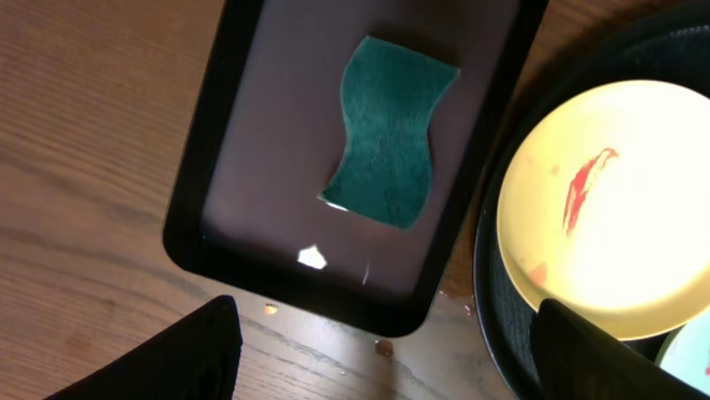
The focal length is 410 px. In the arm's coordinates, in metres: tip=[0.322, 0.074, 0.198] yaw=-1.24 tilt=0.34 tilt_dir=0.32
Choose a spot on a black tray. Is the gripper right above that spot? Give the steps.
Black tray: at (705, 46)
Going straight down, the gripper lands at: (383, 195)
Error right in the picture ≈ 0.224 m
Error up in the picture ≈ 0.105 m
Picture right, in the arm's axes = (cos(yaw), sin(yaw)) = (cos(-1.24), sin(-1.24)) = (0.325, -0.946)
Picture up, in the arm's axes = (-sin(yaw), cos(yaw)) = (0.946, 0.325)
Move = error right × picture right + error up × picture up = 0.224 × (0.325, -0.946) + 0.105 × (0.946, 0.325) = (0.172, -0.178) m
New position = tip + move = (0.322, 0.074) + (0.172, -0.178) = (0.494, -0.104) m
Length of the move = √(0.172² + (-0.178)²) = 0.248 m
Lined up (within 0.02 m)? 0.248 ≥ 0.02, so no
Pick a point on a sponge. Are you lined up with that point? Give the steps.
Sponge: at (396, 81)
Going straight down, the gripper lands at: (383, 195)
Error right in the picture ≈ 0.008 m
Error up in the picture ≈ 0.075 m
Picture right, in the arm's axes = (cos(yaw), sin(yaw)) = (cos(-1.24), sin(-1.24)) = (0.325, -0.946)
Picture up, in the arm's axes = (-sin(yaw), cos(yaw)) = (0.946, 0.325)
Move = error right × picture right + error up × picture up = 0.008 × (0.325, -0.946) + 0.075 × (0.946, 0.325) = (0.074, 0.017) m
New position = tip + move = (0.322, 0.074) + (0.074, 0.017) = (0.396, 0.091) m
Length of the move = √(0.074² + 0.017²) = 0.076 m
Lined up (within 0.02 m)? 0.076 ≥ 0.02, so no
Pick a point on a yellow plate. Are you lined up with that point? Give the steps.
Yellow plate: at (630, 204)
Going straight down, the gripper lands at: (383, 195)
Error right in the picture ≈ 0.183 m
Error up in the picture ≈ -0.009 m
Picture right, in the arm's axes = (cos(yaw), sin(yaw)) = (cos(-1.24), sin(-1.24)) = (0.325, -0.946)
Picture up, in the arm's axes = (-sin(yaw), cos(yaw)) = (0.946, 0.325)
Move = error right × picture right + error up × picture up = 0.183 × (0.325, -0.946) + (-0.009) × (0.946, 0.325) = (0.051, -0.176) m
New position = tip + move = (0.322, 0.074) + (0.051, -0.176) = (0.373, -0.102) m
Length of the move = √(0.051² + (-0.176)²) = 0.183 m
Lined up (within 0.02 m)? 0.183 ≥ 0.02, so no
